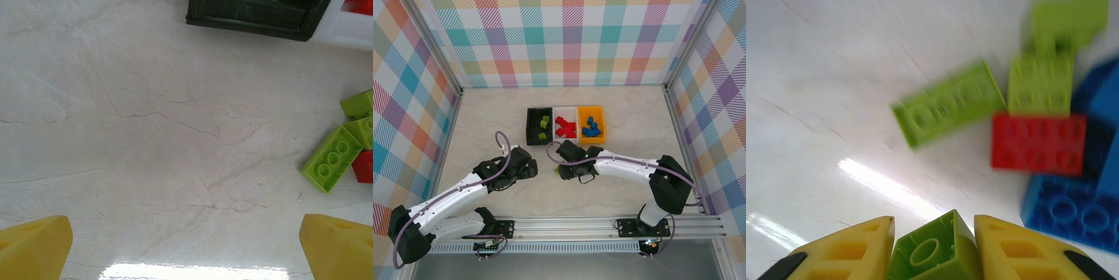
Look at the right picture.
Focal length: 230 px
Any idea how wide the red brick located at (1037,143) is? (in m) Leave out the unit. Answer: 0.030
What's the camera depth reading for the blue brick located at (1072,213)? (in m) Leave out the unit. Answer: 0.120
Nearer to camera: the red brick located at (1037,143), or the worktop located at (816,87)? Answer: red brick
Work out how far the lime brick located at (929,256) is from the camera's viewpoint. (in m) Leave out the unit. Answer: 0.085
